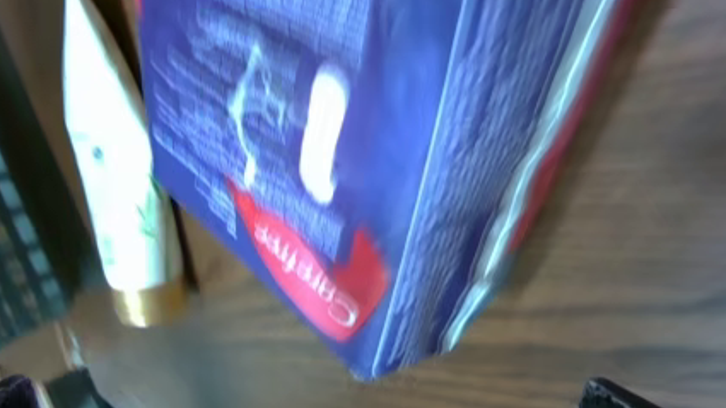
| depth of the surface at (x=240, y=364) (mm) | 350 |
| package pixel | (x=380, y=103) |
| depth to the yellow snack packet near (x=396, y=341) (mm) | no yellow snack packet in this image |
